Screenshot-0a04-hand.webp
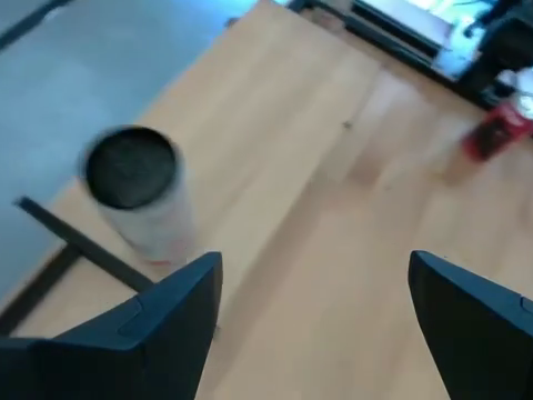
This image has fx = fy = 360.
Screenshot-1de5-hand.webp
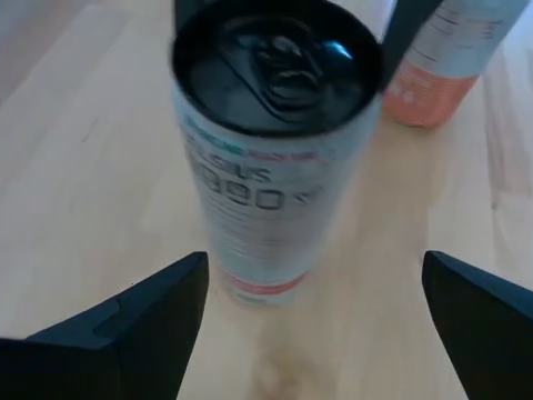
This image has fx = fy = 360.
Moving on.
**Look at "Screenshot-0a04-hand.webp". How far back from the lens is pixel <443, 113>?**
around 652 mm

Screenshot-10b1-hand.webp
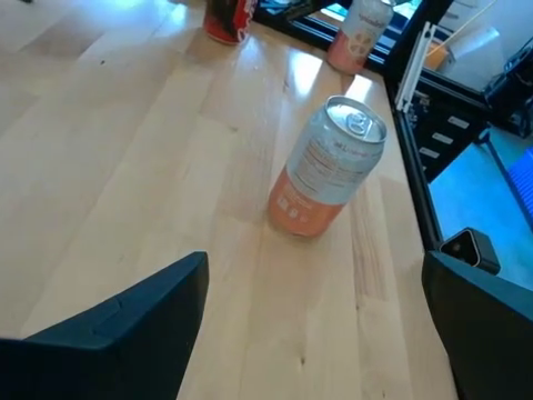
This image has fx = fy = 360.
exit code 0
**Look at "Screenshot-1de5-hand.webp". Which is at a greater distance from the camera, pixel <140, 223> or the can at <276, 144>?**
pixel <140, 223>

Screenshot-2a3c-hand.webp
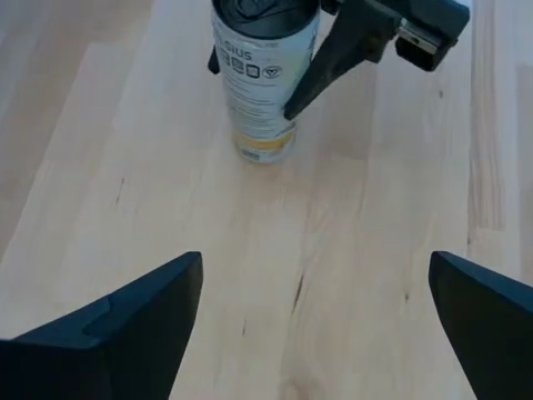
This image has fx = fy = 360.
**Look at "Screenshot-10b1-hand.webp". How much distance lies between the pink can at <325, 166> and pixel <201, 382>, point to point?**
around 173 mm

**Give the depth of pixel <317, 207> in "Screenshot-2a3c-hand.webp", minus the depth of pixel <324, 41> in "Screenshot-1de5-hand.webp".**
206 mm

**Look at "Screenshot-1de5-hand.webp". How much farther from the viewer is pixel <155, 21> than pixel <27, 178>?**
around 87 mm

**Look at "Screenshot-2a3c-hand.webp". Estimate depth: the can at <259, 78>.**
around 205 mm

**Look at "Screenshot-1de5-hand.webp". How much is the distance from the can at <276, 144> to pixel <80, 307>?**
around 179 mm

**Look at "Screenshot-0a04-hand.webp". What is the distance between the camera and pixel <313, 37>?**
around 478 mm

